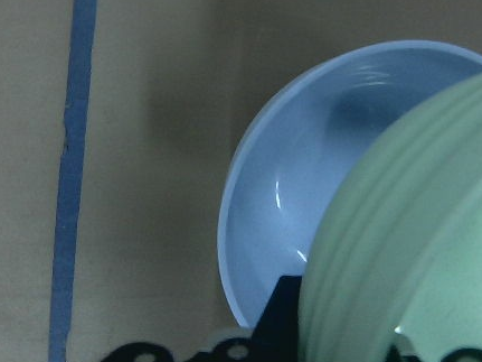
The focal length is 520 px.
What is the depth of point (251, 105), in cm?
25.7
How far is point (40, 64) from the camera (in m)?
0.23
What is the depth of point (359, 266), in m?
0.11
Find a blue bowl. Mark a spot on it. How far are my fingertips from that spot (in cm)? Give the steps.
Where the fingertips would meet: pixel (304, 307), depth ≈ 16.0 cm
Blue bowl: pixel (295, 185), depth ≈ 25.8 cm
Forward = object depth - fingertip depth = 25.8 - 16.0 = 9.8 cm
Right of the fingertips ≈ 0.3 cm
Down from the fingertips ≈ -2.5 cm
Total distance = √(forward² + right² + down²) = √(9.8² + 0.3² + (-2.5)²) = 10.1 cm
